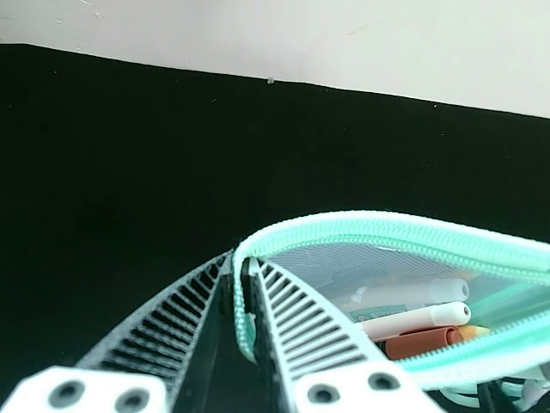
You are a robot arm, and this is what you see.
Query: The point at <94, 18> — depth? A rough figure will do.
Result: 0.38 m
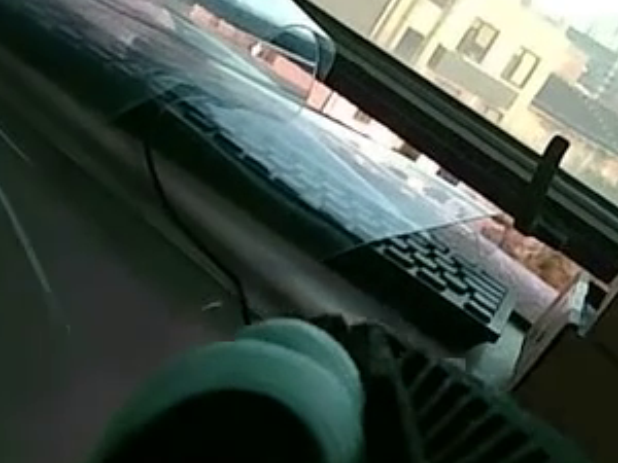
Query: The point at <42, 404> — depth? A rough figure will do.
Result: 0.54 m
